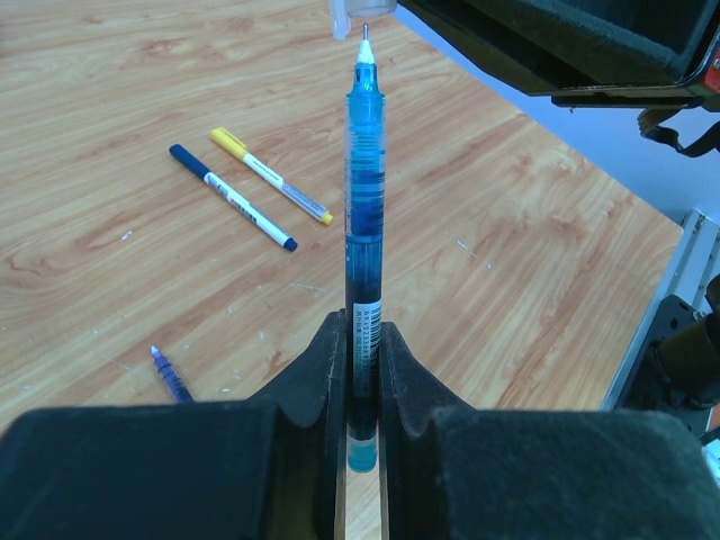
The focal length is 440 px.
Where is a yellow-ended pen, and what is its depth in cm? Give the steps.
Pixel: (221, 135)
Opposite edges: (212, 129), (332, 220)
Size in pixels = sqrt((332 - 212)**2 + (220 - 129)**2) = 151 px
Physical size ~ 14.1 cm
Distance from the camera = focal length * physical size / size in pixels = 440 * 14.1 / 151 = 41.1 cm
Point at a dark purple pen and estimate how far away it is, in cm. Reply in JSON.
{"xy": [171, 379], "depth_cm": 26.9}
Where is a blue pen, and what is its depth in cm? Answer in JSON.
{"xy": [178, 152], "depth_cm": 37.3}
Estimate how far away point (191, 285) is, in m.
0.317
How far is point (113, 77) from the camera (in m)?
0.417
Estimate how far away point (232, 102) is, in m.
0.444
